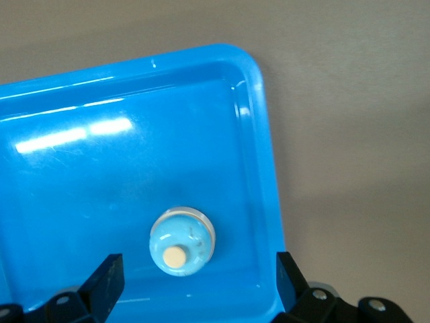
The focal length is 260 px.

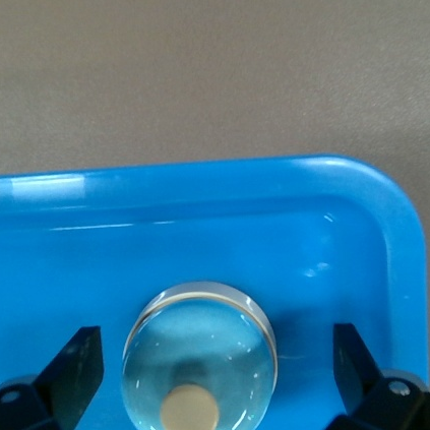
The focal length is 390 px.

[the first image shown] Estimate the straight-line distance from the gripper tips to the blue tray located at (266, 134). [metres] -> 0.11 m, roughly.
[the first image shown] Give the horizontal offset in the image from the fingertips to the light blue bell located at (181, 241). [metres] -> That's 0.02 m to the left.
